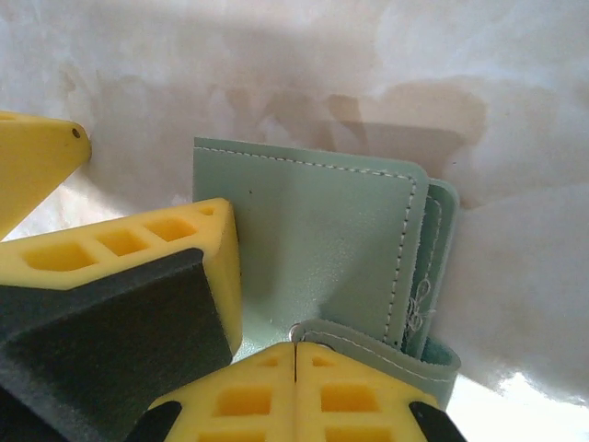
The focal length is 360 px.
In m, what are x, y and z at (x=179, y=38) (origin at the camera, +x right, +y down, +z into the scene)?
(-0.039, -0.063, 0.121)

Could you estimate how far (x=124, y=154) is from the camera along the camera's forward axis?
0.485 feet

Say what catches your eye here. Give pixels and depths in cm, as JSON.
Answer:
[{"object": "card holder", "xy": [322, 239], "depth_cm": 9.2}]

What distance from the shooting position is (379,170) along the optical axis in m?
0.08

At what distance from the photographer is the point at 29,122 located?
0.14 meters

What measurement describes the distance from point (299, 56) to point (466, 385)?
10.0 cm

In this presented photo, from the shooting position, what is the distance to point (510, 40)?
0.247 ft

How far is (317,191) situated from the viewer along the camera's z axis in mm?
91

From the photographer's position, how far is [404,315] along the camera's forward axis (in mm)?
85

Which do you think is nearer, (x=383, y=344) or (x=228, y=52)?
(x=383, y=344)

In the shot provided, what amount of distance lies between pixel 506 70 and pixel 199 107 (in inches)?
3.56

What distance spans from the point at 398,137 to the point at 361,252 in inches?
1.21

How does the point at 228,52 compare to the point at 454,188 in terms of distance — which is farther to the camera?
the point at 228,52

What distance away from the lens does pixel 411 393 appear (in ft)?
0.22

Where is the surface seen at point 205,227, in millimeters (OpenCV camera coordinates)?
(-21, 1, 86)

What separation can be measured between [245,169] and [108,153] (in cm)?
8.4

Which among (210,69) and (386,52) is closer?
(386,52)

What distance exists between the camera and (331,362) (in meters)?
0.08
